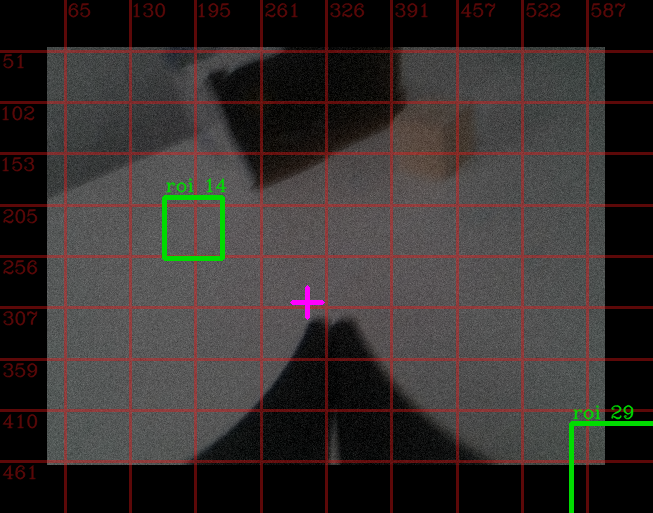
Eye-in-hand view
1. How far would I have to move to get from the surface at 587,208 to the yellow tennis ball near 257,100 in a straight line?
330 mm.
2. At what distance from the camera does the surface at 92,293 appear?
408 mm.
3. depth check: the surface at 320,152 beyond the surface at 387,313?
Yes.
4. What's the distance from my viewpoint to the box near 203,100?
477 mm.
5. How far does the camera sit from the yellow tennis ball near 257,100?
461 mm.
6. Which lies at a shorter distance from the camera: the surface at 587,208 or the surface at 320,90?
The surface at 587,208.
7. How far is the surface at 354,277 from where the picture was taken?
349 mm.
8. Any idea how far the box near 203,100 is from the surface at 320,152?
147 mm.
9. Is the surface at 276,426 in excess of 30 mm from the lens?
Yes.
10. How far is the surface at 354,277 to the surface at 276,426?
282 mm.
